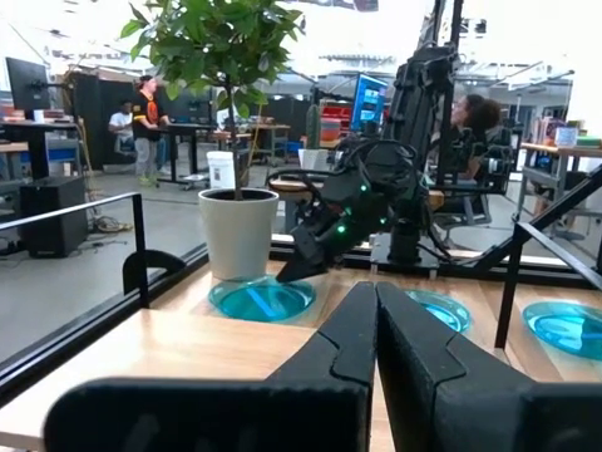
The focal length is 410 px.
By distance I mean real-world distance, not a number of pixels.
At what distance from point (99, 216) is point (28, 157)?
0.83 m

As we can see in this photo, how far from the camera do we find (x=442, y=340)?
6.9 centimetres

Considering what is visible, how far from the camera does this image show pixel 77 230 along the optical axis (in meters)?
3.58

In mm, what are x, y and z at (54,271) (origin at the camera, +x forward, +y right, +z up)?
(3023, -1725, -324)

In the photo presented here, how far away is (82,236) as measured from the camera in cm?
364.5

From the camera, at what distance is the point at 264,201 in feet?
2.19

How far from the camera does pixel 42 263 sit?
319.0 centimetres

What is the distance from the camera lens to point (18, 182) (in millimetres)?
3502

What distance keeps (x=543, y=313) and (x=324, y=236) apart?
354 millimetres

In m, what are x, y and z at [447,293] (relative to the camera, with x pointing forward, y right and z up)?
(0.665, 0.248, -0.114)

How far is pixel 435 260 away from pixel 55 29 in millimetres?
5489

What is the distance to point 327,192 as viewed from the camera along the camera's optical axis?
1.951ft

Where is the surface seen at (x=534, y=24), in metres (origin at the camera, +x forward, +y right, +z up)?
(4.316, 2.635, 2.274)

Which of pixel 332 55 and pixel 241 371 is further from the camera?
pixel 332 55

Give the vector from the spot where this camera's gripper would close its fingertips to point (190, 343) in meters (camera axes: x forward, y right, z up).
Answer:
(0.314, -0.132, -0.099)

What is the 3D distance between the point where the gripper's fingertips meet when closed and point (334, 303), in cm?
52.5

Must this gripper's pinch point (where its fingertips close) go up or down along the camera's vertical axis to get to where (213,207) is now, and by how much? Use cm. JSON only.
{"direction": "up", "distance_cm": 4.9}

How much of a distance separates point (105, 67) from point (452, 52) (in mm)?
5397

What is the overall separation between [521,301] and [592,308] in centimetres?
10.8

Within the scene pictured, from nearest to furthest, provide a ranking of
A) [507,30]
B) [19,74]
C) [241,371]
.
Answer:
[241,371] → [19,74] → [507,30]

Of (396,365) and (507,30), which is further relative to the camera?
(507,30)

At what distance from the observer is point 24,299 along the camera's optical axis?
2.59 meters

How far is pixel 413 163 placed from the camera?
66.1cm

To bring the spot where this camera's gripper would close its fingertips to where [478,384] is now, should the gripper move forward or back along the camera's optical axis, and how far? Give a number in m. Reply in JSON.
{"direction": "back", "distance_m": 0.054}

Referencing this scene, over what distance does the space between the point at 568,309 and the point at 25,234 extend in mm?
3757

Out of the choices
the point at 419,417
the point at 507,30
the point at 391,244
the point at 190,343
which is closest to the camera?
the point at 419,417

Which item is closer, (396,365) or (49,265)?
(396,365)
